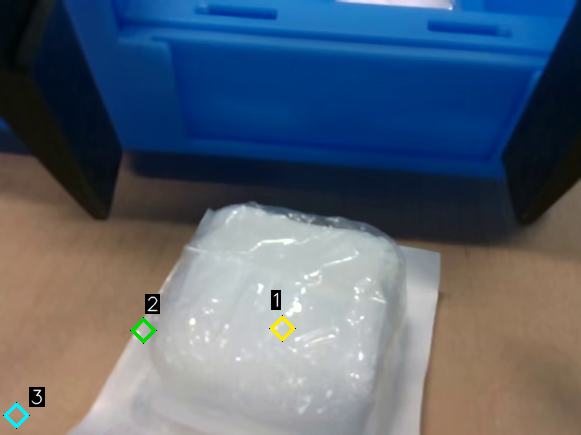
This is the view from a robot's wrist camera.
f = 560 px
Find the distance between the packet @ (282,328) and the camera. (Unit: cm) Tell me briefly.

Maybe 11.2 cm.

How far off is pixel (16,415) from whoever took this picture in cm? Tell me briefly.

The camera is 12.5 cm from pixel (16,415).

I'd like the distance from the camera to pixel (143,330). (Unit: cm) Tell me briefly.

It's 13.9 cm away.

